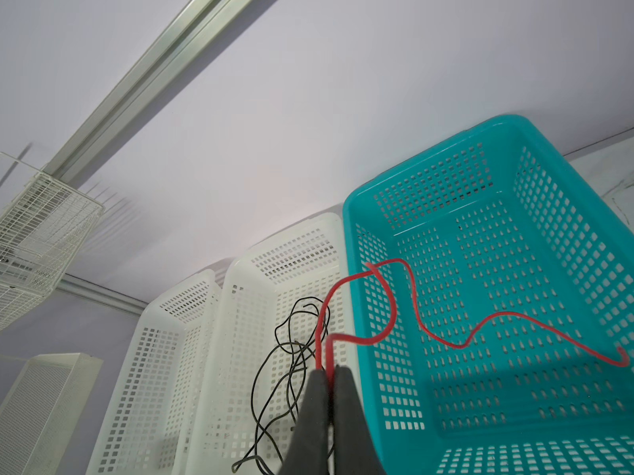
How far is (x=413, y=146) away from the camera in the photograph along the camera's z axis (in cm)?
38.1

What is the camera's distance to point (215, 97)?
1.080 ft

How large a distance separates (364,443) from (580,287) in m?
0.35

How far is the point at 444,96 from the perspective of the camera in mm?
323

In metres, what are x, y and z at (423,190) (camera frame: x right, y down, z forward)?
(0.167, -0.069, 0.408)

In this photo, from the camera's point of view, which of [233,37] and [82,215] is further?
[82,215]

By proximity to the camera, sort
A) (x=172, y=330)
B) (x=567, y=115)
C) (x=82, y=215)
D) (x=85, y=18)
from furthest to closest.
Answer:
1. (x=172, y=330)
2. (x=82, y=215)
3. (x=567, y=115)
4. (x=85, y=18)

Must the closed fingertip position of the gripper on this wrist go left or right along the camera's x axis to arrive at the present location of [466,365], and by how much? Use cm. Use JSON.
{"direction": "right", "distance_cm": 17.9}

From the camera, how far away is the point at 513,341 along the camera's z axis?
0.30 meters

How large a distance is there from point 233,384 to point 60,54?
0.46 m

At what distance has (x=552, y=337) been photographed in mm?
286

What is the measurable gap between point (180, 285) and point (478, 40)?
2.201 ft

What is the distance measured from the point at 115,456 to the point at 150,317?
247 mm

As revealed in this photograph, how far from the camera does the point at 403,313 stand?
388mm

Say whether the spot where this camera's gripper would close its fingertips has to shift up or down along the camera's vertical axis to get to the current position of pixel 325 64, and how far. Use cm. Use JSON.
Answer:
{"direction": "up", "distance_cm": 23.2}

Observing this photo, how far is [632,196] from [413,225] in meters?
0.26

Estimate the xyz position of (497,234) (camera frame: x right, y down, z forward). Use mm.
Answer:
(257, -5, 369)

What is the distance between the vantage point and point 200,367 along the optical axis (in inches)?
18.12

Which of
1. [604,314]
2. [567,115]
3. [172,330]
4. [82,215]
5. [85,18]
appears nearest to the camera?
[604,314]

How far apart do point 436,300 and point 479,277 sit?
0.06m

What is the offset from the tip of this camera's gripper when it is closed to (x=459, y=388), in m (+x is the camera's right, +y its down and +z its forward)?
(0.169, 0.121, 0.222)

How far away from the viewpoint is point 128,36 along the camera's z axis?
28.1cm

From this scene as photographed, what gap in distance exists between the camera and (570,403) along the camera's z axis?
0.26 metres

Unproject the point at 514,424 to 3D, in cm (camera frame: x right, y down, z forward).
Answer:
(20.5, 18.2, 27.4)

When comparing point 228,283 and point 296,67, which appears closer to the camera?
point 296,67

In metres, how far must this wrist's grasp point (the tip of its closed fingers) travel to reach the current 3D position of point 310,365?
0.37

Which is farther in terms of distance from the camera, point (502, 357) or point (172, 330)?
point (172, 330)
